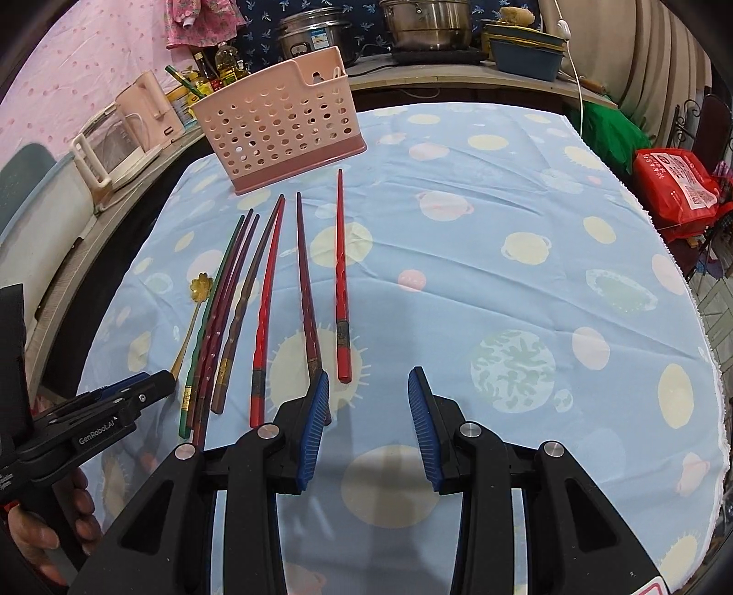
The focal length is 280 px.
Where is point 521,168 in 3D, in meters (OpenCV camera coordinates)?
(0.162, -0.148, 0.243)

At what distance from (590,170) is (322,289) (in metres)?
0.335

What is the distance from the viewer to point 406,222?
22.4 cm

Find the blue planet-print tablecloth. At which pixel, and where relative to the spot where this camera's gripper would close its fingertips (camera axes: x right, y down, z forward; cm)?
[504,219], offset (11.0, -10.9, 7.7)

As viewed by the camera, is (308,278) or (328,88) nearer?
(308,278)

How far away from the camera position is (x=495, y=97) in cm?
54.5

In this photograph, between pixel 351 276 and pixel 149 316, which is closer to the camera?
pixel 351 276

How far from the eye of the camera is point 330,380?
163mm

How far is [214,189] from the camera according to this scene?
1.208ft

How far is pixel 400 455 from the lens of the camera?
131 mm

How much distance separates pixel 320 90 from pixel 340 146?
80 mm

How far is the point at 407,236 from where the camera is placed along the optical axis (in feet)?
0.705

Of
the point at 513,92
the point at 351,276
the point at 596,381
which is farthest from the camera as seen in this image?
the point at 513,92

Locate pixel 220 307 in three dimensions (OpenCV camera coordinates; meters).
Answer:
(-0.125, 0.000, 0.217)

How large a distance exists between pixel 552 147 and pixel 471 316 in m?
0.293

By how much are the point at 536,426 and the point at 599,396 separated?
47 mm

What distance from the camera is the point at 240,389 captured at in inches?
6.70

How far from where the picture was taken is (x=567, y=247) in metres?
0.179
